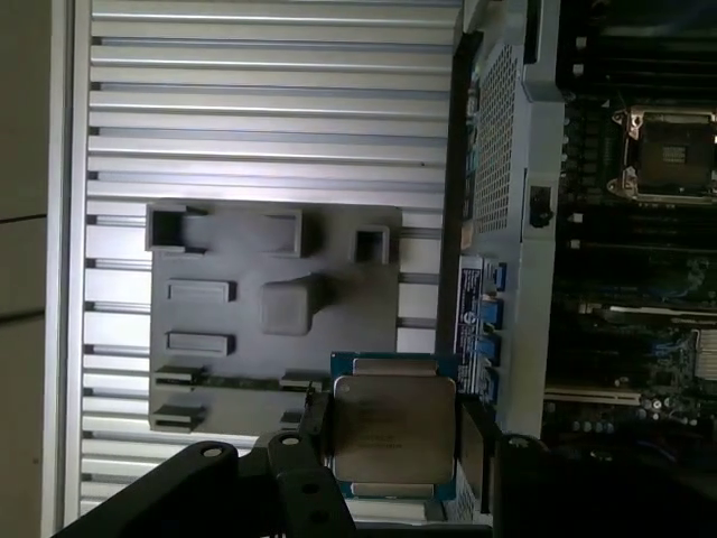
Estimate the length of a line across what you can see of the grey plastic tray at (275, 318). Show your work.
Actual size ≈ 21.6 cm
Edge pixels: (151, 315), (394, 322)
Apparent size = √((394 − 151)² + (322 − 315)²) = 243 px
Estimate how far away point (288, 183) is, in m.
0.389
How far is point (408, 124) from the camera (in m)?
0.382
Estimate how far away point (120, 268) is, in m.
0.401
